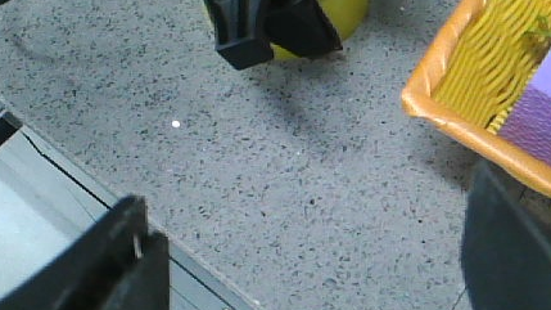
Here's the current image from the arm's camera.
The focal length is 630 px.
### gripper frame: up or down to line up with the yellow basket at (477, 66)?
It's down in the gripper's frame.

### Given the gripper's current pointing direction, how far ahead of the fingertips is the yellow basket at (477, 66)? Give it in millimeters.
The yellow basket at (477, 66) is 205 mm ahead.

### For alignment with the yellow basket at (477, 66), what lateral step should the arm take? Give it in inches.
Something like 3.4 in right.

